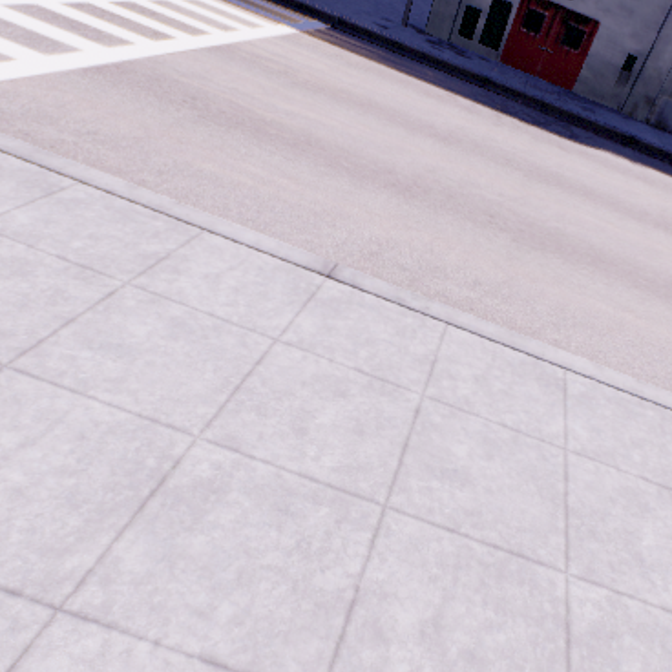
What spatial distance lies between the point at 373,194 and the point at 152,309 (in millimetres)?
4750

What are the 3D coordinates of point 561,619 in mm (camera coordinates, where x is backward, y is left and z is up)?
(-3157, -1337, -1690)

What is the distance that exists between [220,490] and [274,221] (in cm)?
430

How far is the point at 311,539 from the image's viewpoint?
3.33 metres

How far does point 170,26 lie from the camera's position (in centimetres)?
1343

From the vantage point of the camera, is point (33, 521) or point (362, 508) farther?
point (362, 508)

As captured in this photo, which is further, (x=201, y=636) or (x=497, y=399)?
(x=497, y=399)

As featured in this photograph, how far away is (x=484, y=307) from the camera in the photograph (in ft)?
22.0

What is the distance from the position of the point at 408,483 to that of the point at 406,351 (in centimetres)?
155

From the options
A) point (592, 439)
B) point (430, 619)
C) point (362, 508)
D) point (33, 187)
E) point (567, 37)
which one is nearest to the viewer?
point (430, 619)

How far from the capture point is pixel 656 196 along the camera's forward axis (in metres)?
13.6

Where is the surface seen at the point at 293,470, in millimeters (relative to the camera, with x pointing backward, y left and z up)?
(-3744, 247, -866)

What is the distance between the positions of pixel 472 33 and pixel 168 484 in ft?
75.9

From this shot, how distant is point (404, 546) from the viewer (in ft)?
11.2

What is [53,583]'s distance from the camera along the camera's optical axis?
2.90m

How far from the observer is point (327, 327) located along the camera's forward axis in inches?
203

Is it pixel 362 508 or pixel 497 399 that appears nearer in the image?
pixel 362 508

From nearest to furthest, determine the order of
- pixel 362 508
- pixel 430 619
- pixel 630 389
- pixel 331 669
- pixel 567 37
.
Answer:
pixel 331 669 < pixel 430 619 < pixel 362 508 < pixel 630 389 < pixel 567 37

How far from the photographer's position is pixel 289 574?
3.13m

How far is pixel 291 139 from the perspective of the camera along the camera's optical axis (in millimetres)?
9722

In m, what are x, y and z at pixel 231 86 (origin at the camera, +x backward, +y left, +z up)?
(-11.14, 1.70, 4.29)

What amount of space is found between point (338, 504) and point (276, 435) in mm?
673

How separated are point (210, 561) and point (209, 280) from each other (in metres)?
2.79
